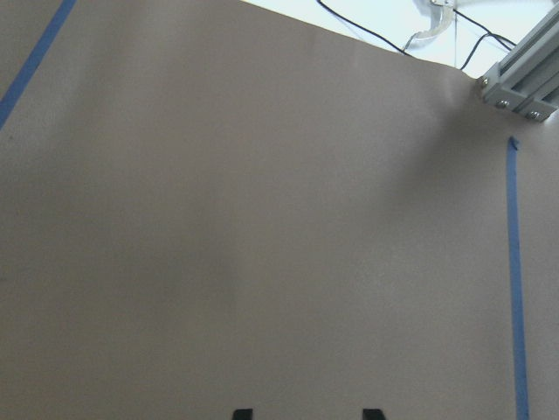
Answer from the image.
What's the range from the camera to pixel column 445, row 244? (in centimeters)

Approximately 32 cm.

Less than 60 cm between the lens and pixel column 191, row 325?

Yes.

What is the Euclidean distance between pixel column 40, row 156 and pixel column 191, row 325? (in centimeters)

Approximately 15 cm.

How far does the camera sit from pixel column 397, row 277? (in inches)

Approximately 12 in.

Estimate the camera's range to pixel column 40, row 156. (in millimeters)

Approximately 273 mm.

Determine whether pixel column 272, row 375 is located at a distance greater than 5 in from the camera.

Yes.

